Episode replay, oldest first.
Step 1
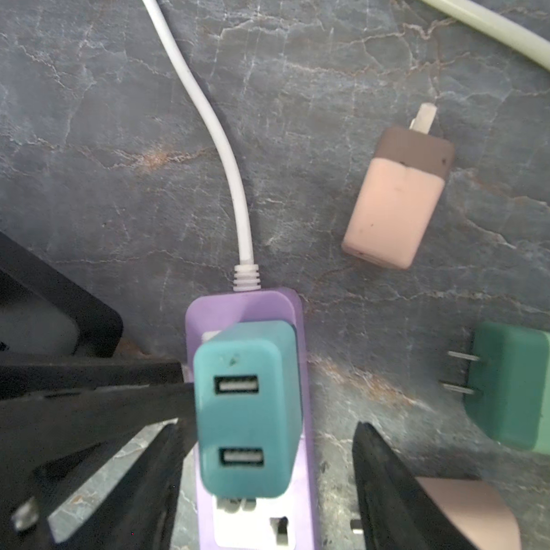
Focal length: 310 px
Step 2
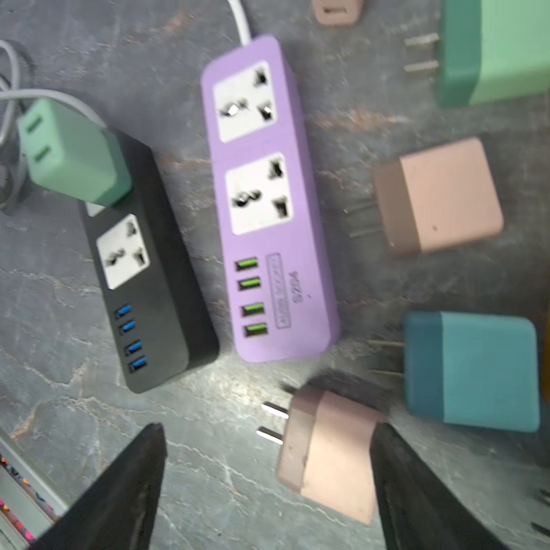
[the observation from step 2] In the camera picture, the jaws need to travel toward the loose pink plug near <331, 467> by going down.
